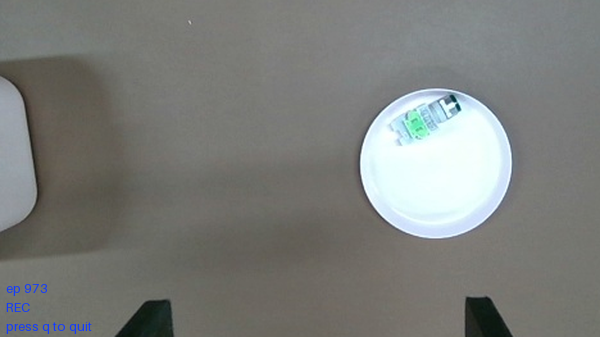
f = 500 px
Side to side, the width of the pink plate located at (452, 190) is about 18.5 centimetres.
